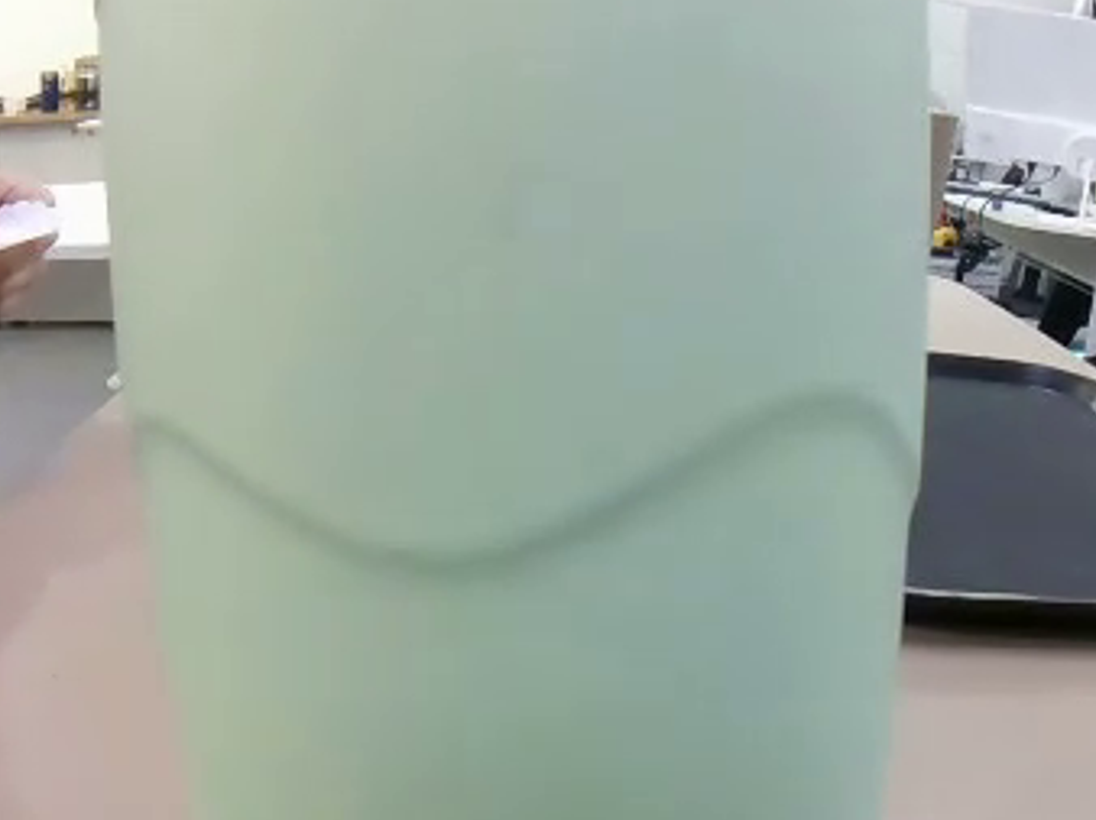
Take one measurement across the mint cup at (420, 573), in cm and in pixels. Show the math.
Physical size ≈ 5.4 cm
Endpoints: (158, 577), (900, 568)
Apparent size = √((900 − 158)² + (577 − 568)²) = 742 px
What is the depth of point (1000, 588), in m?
0.389
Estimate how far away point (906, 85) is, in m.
0.073
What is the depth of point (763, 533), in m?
0.072
